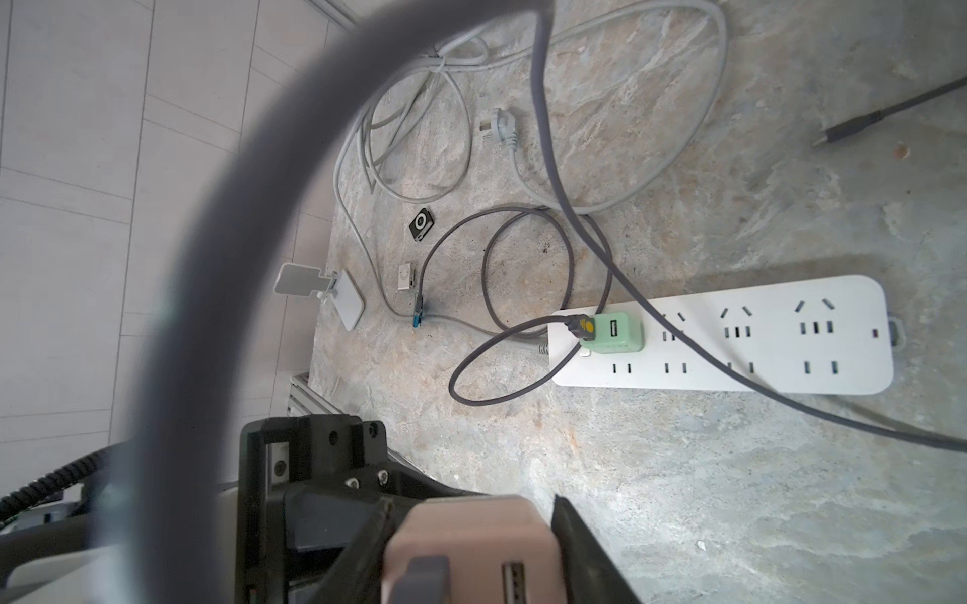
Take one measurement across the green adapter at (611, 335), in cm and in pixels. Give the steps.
True size ≈ 3.3 cm
Opposite edges: (610, 313), (612, 352)
Size in the image = √((612 - 610)² + (352 - 313)²) = 39 px
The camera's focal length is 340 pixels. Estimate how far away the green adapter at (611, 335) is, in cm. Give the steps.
Depth = focal length × true size / size in the image = 340 × 3.3 / 39 = 28.8 cm
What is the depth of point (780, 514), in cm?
25.6
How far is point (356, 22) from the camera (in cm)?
69.7
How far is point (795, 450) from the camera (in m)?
0.253
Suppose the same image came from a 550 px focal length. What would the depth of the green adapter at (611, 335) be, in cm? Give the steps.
Depth = focal length × true size / size in the image = 550 × 3.3 / 39 = 46.5 cm
